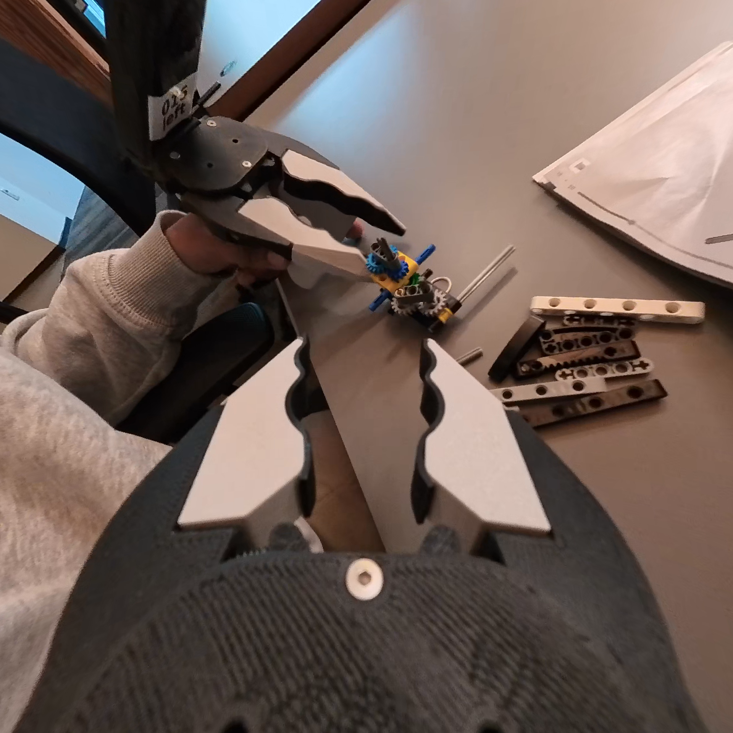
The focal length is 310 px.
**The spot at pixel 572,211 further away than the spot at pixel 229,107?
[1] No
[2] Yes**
1

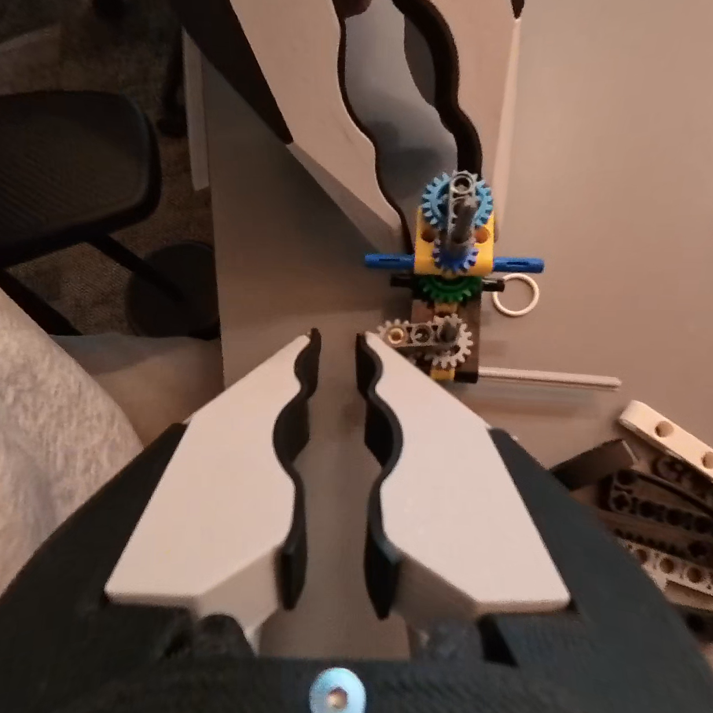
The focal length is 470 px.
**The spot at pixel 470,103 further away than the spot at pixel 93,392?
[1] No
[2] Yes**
1

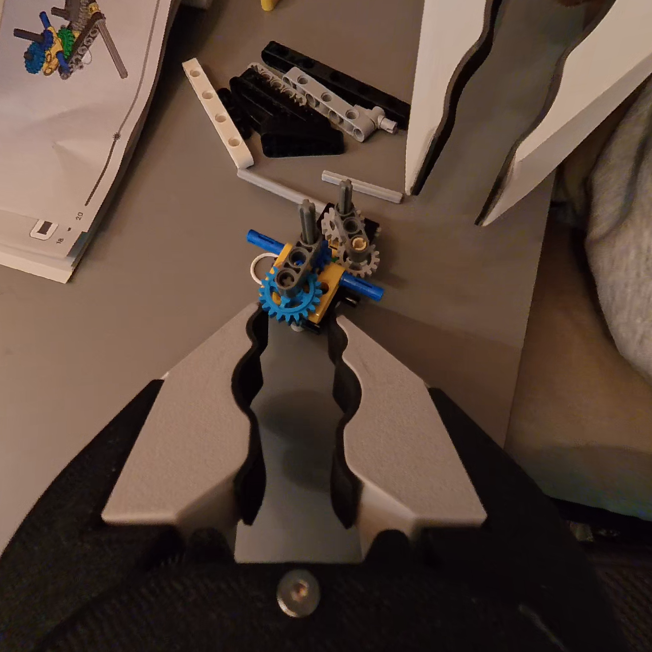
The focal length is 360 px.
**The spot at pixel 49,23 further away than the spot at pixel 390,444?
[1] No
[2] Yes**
2

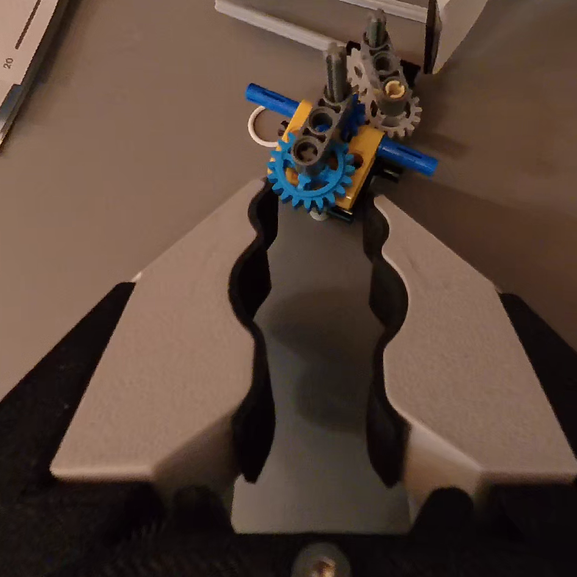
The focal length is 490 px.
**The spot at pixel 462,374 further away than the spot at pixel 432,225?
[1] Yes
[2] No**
2

